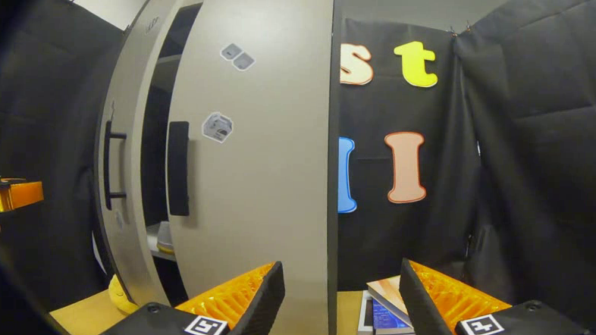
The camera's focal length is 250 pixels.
[request] How far is the spot at pixel (525, 100) from where the picture was taken? Use cm.
[reply] Approximately 49.5 cm
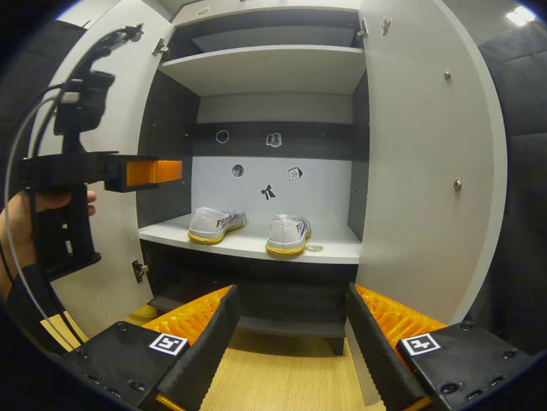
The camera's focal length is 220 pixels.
[request] How far is the spot at pixel (190, 156) from where the picture was taken? Use cm.
[reply] Approximately 63.1 cm
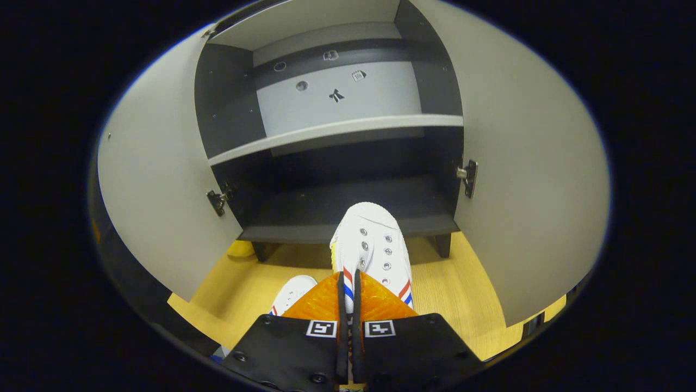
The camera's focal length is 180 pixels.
[request] How far is the spot at pixel (217, 147) from where the picture was taken? Use cm.
[reply] Approximately 28.7 cm
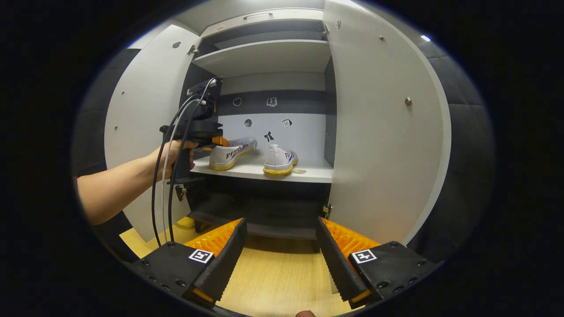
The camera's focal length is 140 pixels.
[request] How far is the spot at pixel (294, 136) from where the picture was taken? Use cm.
[reply] Approximately 57.1 cm
